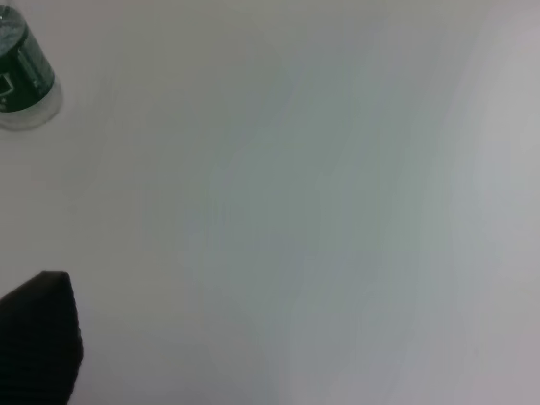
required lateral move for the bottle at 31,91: left
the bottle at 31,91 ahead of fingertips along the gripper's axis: 0.260 metres
